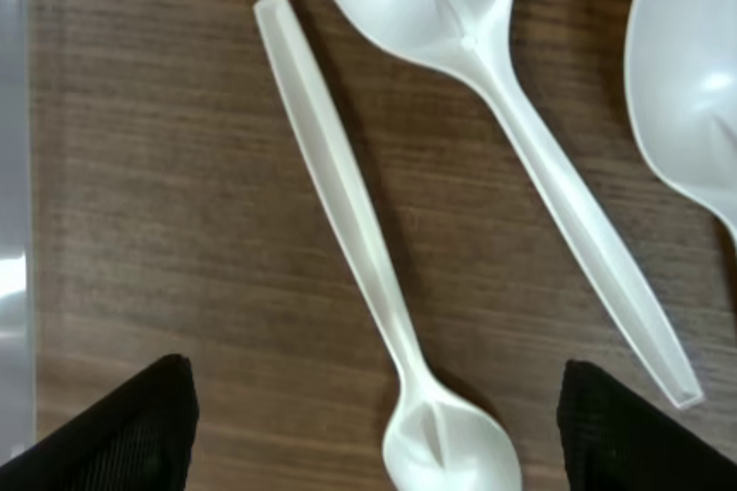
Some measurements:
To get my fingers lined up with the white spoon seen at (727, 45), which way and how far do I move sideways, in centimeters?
right 6.9
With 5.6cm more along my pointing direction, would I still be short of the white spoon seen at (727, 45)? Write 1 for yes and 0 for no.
0
